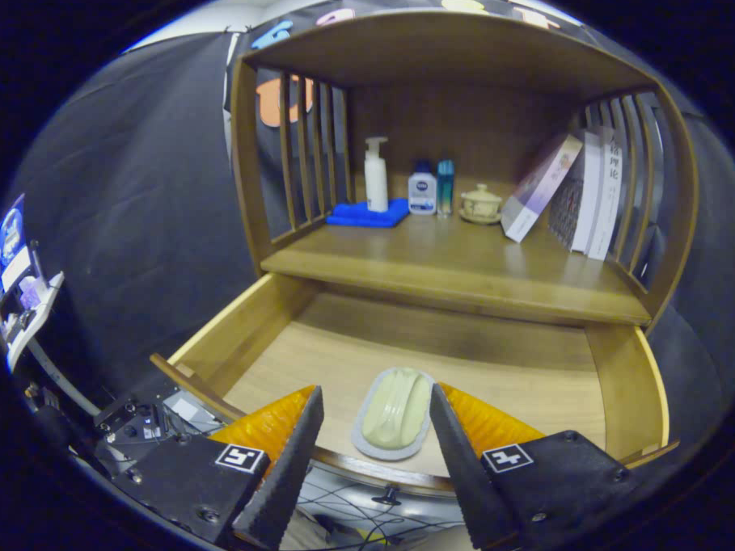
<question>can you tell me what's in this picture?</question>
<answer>a gripper is reaching toward a pale green object in an open wooden drawer, below a shelf holding bottles, a blue cloth, a lidded cup and some books.</answer>
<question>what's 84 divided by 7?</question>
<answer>12</answer>
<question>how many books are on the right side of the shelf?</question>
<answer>three</answer>
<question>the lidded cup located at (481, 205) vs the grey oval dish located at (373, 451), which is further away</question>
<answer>The lidded cup</answer>
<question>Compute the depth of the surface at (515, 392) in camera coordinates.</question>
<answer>10 inches</answer>
